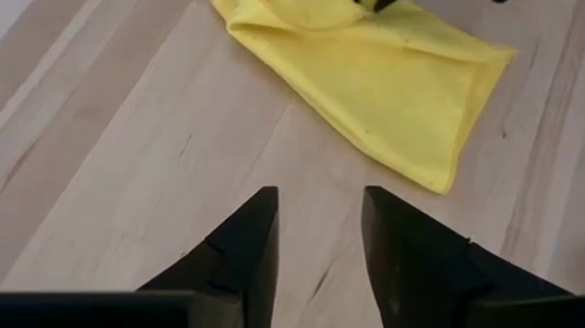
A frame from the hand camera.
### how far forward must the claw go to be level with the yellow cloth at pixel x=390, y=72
13.1 inches

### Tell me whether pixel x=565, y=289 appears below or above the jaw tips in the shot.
Below

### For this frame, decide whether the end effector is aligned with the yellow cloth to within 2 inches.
No

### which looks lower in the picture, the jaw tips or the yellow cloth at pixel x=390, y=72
The jaw tips

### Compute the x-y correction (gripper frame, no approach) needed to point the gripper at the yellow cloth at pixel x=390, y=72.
Right by 4.0 inches, down by 1.2 inches

